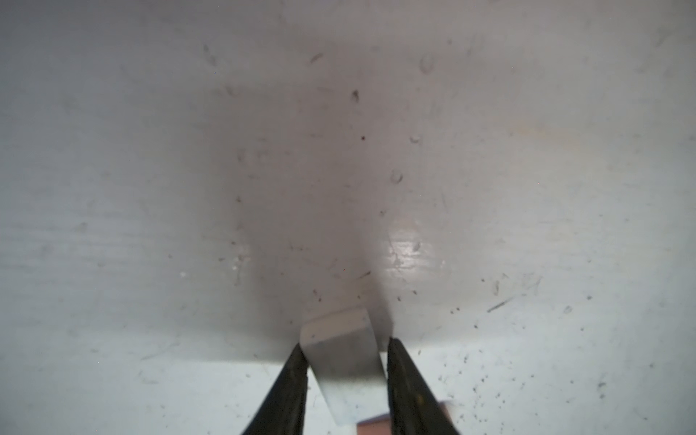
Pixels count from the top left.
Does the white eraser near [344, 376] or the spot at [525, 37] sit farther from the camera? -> The white eraser near [344, 376]
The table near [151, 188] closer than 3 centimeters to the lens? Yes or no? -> No
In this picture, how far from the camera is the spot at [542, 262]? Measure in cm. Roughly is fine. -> Approximately 9 centimeters
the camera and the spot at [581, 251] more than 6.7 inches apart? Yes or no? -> No
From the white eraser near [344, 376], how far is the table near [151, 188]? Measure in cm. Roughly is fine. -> Approximately 8 centimeters
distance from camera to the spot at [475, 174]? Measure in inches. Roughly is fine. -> Approximately 3 inches
